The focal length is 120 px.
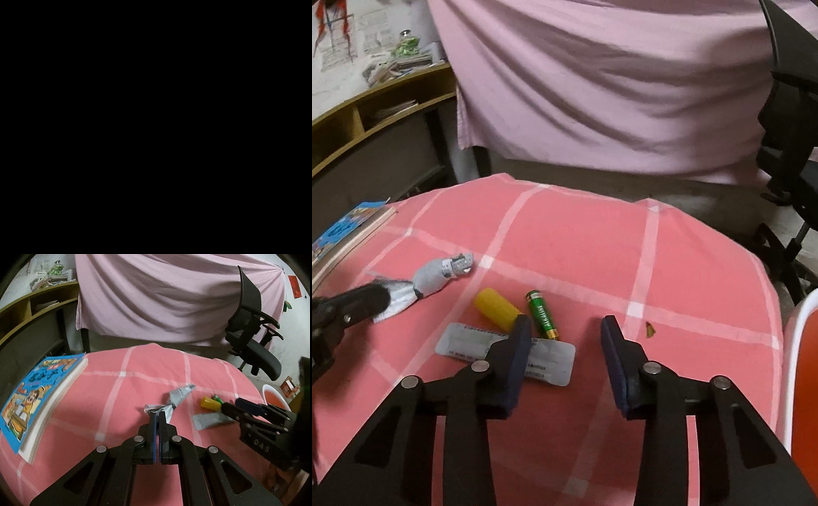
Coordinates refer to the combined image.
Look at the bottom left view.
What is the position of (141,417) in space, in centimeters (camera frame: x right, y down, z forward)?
(-1.5, 3.6, 12.8)

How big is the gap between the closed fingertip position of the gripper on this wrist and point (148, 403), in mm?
20

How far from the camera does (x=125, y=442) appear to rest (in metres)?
0.07

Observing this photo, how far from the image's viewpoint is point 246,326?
1.344 feet

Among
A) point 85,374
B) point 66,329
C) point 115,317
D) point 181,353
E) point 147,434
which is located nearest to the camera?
point 147,434

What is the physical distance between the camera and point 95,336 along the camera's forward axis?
907mm

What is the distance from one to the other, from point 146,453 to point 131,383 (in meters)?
0.11

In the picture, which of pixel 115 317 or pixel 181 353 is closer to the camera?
pixel 181 353

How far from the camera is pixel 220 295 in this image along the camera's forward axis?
0.58 m

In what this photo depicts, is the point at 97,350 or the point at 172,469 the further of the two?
the point at 97,350

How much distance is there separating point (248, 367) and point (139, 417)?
1.50 m

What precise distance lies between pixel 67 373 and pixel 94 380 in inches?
1.85

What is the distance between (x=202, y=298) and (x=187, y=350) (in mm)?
495

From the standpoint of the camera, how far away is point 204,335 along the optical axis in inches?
33.22

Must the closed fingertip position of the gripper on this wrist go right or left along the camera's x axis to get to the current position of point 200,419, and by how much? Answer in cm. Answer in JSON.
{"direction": "right", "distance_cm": 5.8}

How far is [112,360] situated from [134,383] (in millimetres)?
68

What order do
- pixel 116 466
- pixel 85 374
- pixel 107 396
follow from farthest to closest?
pixel 85 374 > pixel 107 396 > pixel 116 466

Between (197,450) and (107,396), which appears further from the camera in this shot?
(107,396)

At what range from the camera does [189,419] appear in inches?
5.46

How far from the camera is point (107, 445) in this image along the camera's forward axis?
0.10 m

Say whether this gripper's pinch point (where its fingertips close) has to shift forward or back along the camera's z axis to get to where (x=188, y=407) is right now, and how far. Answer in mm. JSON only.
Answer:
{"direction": "forward", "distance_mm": 22}

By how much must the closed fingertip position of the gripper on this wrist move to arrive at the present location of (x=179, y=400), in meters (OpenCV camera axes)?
(0.030, -0.014, 0.017)

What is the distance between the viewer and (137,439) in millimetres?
76

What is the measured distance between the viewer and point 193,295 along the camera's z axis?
61.6 cm

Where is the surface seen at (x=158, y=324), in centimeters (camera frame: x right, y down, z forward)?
(2.0, -43.8, 79.1)

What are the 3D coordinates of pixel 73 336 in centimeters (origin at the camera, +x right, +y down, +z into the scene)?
(-81.3, -47.6, 90.2)

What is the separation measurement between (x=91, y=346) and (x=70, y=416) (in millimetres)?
1103
